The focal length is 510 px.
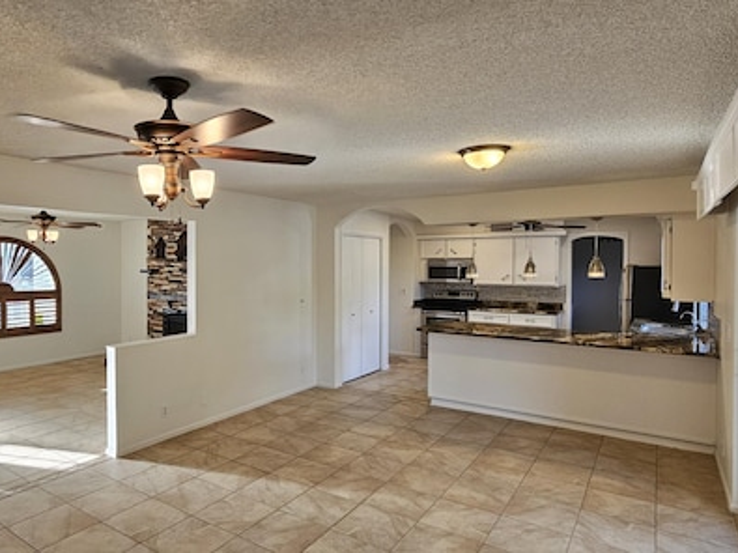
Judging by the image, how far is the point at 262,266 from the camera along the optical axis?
5.57 m

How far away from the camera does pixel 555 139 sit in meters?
3.33

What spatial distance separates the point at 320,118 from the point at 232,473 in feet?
8.72

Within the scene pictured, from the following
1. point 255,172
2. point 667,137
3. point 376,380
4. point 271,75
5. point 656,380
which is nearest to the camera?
point 271,75

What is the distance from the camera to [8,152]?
306cm

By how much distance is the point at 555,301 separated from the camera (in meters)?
8.33

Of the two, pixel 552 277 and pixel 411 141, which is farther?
pixel 552 277

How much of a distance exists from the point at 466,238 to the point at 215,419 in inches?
199

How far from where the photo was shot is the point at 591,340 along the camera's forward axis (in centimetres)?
522

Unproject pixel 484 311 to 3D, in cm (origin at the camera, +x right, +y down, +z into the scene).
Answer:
(167, 52, 814)

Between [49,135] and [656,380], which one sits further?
[656,380]

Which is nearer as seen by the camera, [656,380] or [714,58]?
[714,58]

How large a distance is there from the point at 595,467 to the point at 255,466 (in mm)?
2617

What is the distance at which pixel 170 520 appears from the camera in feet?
9.80

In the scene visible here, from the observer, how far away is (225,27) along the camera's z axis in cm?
157

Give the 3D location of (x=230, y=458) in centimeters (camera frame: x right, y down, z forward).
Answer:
(-113, 148, 402)

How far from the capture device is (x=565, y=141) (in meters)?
3.39

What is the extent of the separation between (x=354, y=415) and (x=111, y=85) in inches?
163

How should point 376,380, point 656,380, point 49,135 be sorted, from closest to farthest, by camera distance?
point 49,135, point 656,380, point 376,380

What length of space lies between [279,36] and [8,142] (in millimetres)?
2266

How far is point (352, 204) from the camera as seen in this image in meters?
6.17

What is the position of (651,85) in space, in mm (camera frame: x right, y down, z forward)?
(1180, -822, 2438)

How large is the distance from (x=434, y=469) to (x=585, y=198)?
2.85 meters
